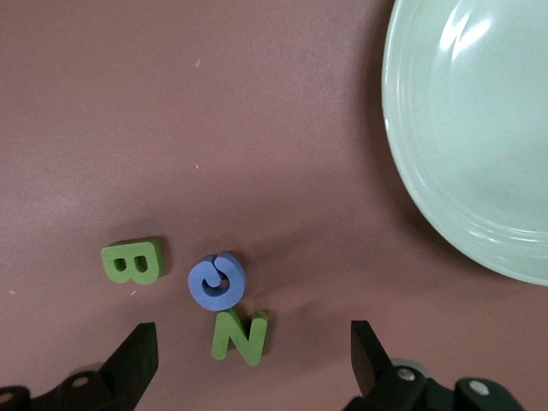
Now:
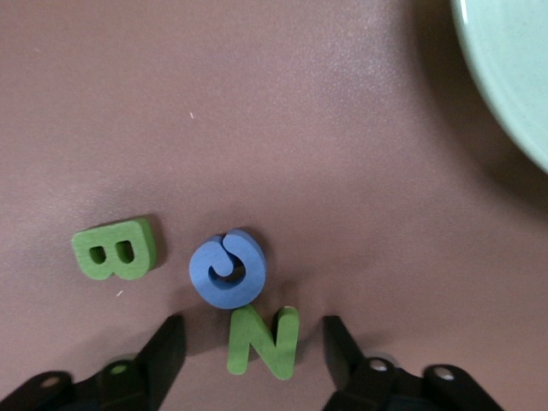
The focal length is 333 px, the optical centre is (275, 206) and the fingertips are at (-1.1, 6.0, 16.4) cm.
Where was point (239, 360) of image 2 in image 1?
[220, 348]
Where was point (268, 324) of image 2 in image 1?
[244, 324]
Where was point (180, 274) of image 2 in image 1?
[180, 282]
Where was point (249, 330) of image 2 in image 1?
[229, 327]
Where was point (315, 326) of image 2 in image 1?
[280, 327]
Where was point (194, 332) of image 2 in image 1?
[188, 326]
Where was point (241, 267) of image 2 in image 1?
[226, 280]
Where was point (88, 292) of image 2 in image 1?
[110, 290]
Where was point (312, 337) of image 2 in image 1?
[277, 336]
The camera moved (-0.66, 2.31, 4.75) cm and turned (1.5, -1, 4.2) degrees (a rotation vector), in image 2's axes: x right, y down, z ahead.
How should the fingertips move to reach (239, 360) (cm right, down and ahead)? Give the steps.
In image 1: (220, 348)
Lens distortion: small
Without the rotation = (220, 348) rotated by (-1.5, 1, -4.2) degrees = (236, 362)
Parallax in x = 236 - 239 = -3 px, too small to triangulate
Depth by eye ≈ 14.4 cm
Right of the camera = (x - centre x) · depth / focal length = (239 - 275) · 14.4 / 333 = -1.6 cm
Down from the camera = (y - centre y) · depth / focal length = (360 - 206) · 14.4 / 333 = 6.7 cm
Offset = (right, down, depth) - fingertips = (-1.6, 6.7, 14.4) - (-1.1, 6.0, 16.4) = (-0.5, 0.7, -2.0) cm
Between the fingers? yes
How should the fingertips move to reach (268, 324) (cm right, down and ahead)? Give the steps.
In image 1: (244, 324)
Lens distortion: small, but the point shifts too little to triangulate reliably
Depth by eye ≈ 14.9 cm
Right of the camera = (x - centre x) · depth / focal length = (268 - 275) · 14.9 / 333 = -0.3 cm
Down from the camera = (y - centre y) · depth / focal length = (324 - 206) · 14.9 / 333 = 5.3 cm
Offset = (right, down, depth) - fingertips = (-0.3, 5.3, 14.9) - (-1.1, 6.0, 16.4) = (0.8, -0.7, -1.5) cm
Between the fingers? yes
